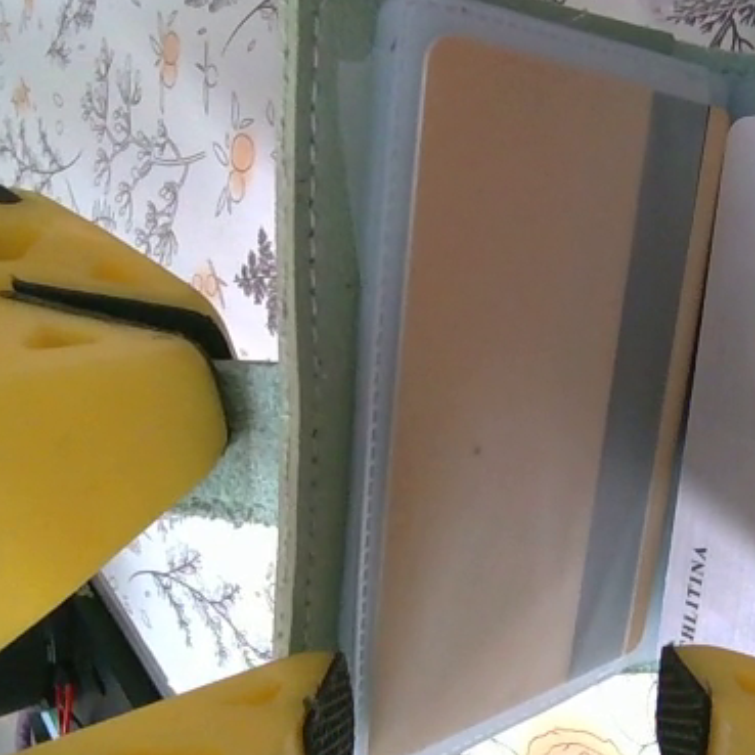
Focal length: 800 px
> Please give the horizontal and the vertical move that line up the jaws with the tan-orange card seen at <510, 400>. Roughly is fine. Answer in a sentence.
To face the tan-orange card seen at <510, 400> head-on, the hand should translate 0 inches to the right and 1 inch up.
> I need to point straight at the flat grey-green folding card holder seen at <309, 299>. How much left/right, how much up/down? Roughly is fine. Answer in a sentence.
The horizontal and vertical correction to target the flat grey-green folding card holder seen at <309, 299> is 1 inch to the left and 2 inches up.
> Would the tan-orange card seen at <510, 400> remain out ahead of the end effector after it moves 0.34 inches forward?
yes
